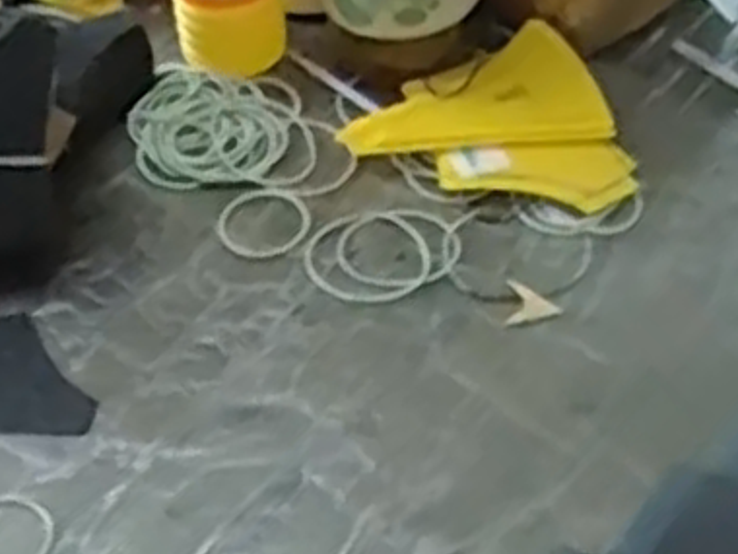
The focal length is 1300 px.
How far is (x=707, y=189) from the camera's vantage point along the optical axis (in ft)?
1.975

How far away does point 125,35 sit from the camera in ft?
2.053

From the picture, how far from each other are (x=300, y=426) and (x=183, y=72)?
227mm

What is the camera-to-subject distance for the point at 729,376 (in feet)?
1.704

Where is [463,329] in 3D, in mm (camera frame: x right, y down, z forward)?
(40, 22, 553)

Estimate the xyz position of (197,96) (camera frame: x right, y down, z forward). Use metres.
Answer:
(-0.085, -0.089, 0.646)

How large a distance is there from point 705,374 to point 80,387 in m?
0.253

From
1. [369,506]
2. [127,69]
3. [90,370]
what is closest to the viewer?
[369,506]

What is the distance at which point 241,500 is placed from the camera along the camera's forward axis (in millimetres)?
497

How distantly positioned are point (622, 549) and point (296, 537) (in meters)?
0.120

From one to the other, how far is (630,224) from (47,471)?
0.904ft

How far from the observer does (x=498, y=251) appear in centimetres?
57.9

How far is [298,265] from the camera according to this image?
578 mm

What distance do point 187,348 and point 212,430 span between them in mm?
45

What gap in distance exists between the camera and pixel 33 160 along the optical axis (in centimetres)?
56.2

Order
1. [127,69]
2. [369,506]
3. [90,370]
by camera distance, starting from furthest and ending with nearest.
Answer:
1. [127,69]
2. [90,370]
3. [369,506]

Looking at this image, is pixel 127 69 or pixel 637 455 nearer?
pixel 637 455

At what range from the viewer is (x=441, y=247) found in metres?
0.580

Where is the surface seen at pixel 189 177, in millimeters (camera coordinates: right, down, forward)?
(-85, -47, 615)

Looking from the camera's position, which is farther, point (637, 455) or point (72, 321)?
point (72, 321)

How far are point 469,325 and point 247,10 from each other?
210 millimetres

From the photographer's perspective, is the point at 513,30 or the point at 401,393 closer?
the point at 401,393

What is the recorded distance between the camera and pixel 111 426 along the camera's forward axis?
0.525 meters
